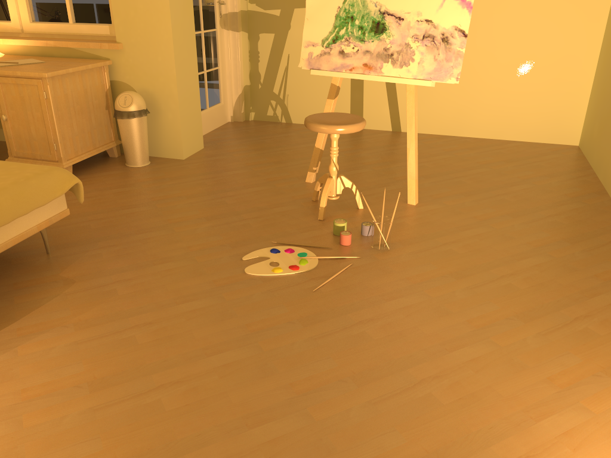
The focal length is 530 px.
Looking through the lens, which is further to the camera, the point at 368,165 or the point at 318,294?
the point at 368,165

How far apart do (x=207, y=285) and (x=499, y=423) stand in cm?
132

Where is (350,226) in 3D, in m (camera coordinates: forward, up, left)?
(2.97, 0.02, -0.25)

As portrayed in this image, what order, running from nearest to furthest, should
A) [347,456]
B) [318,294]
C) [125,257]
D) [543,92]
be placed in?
[347,456]
[318,294]
[125,257]
[543,92]

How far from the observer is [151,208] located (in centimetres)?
319

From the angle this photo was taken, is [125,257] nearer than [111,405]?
No

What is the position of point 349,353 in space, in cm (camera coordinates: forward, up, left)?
(194, -46, -16)

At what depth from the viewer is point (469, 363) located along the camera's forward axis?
1896 mm

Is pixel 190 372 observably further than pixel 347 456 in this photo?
Yes

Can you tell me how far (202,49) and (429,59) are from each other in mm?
2304

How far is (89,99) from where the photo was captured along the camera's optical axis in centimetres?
377

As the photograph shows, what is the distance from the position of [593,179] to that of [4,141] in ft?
15.4

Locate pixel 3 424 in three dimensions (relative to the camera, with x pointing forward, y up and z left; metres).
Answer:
(1.62, -0.60, 0.92)

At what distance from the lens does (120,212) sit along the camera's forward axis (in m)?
3.13

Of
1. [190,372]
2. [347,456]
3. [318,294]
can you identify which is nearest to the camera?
[347,456]

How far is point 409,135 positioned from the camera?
10.5ft

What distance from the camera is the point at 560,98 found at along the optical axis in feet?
14.5

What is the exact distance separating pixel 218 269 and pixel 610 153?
2766 millimetres

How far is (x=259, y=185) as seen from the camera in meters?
3.57

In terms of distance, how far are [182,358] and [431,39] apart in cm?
220

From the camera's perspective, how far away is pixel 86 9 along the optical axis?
13.1ft

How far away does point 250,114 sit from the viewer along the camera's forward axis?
17.2ft

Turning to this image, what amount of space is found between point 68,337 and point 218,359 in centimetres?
60
